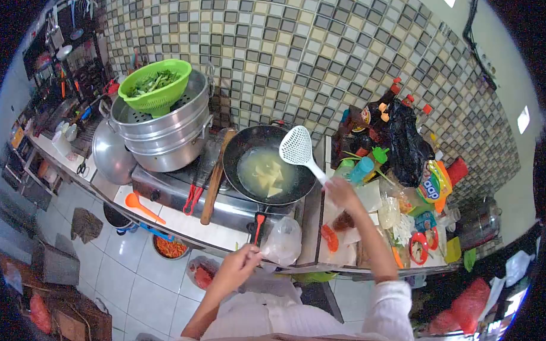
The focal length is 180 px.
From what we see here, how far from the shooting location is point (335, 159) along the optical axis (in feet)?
2.53

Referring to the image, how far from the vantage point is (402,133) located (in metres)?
0.50

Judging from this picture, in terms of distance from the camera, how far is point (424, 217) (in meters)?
0.64

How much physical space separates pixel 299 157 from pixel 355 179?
0.21 m

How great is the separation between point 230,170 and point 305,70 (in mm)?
469

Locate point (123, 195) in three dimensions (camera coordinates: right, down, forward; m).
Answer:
(-0.693, 0.108, 0.633)

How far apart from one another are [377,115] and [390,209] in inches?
13.98

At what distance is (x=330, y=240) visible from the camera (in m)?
0.55

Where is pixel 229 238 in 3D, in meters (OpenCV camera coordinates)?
(-0.169, 0.268, 0.672)

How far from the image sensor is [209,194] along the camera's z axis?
63.0cm

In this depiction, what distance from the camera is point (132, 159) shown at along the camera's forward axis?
622 mm

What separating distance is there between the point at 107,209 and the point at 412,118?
6.261ft

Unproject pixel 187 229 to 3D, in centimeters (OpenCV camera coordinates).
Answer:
(-35.0, 24.2, 66.5)

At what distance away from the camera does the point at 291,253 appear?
58.6 centimetres

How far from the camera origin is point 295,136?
631mm

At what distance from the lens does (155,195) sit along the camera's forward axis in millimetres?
646

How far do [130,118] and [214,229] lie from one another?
0.53m

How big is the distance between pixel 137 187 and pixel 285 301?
2.405 ft
